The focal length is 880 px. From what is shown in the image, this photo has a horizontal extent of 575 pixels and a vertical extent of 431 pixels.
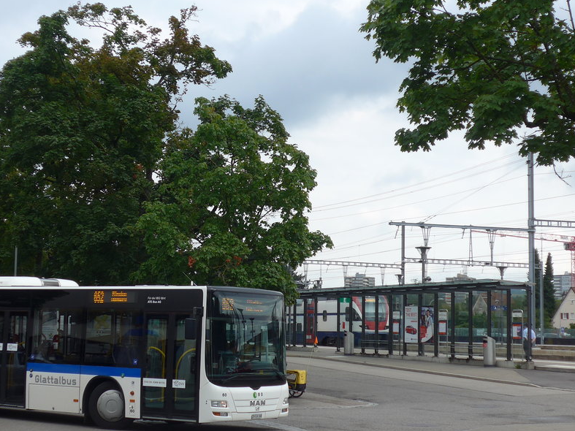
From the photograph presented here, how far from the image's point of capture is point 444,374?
108ft

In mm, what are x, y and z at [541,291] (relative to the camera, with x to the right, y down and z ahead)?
(16670, 5033, 58706)

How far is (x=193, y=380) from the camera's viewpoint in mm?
15250

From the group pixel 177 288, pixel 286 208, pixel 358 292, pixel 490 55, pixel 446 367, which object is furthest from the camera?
pixel 358 292

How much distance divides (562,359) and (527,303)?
10.5 feet

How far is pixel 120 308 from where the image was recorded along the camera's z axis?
16327mm

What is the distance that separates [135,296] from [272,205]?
8.13 m

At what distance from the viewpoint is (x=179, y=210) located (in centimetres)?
2354

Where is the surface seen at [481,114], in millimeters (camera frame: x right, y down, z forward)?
(2448, -1278, 11215)

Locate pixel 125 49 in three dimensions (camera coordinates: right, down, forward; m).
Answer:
(-5.37, -5.50, 28.75)

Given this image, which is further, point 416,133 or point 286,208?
point 286,208

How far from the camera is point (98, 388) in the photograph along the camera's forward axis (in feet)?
53.5

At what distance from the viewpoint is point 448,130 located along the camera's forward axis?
12551 mm

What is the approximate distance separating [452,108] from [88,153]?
1575cm

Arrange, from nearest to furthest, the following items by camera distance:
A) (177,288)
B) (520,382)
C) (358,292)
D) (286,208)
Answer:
(177,288)
(286,208)
(520,382)
(358,292)

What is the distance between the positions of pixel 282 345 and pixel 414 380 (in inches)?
589

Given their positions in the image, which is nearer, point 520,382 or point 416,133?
point 416,133

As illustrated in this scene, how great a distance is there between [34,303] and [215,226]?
6623 millimetres

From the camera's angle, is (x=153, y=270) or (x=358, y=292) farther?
(x=358, y=292)

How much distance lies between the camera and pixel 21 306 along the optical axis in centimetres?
1754

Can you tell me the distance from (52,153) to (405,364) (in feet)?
62.2

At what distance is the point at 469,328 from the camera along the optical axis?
37731mm

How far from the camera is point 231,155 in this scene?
78.0 feet
